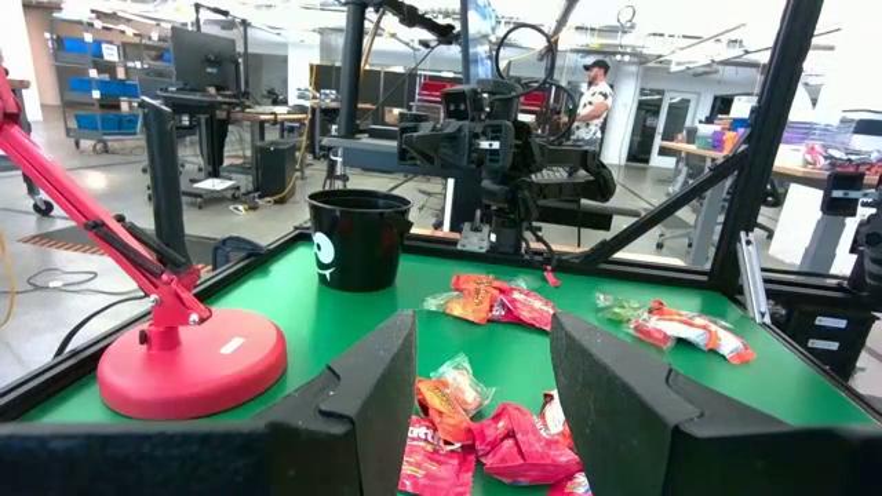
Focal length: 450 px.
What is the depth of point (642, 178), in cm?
445.7
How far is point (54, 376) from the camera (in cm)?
35.6
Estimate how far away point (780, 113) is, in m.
0.646
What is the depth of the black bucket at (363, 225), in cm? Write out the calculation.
Real span: about 11.5 cm
Edge pixels: (314, 240), (403, 240)
Span in pixels = 403 - 314 = 89 px
Depth = focal length * real span / span in pixels = 450 * 11.5 / 89 = 58.1 cm
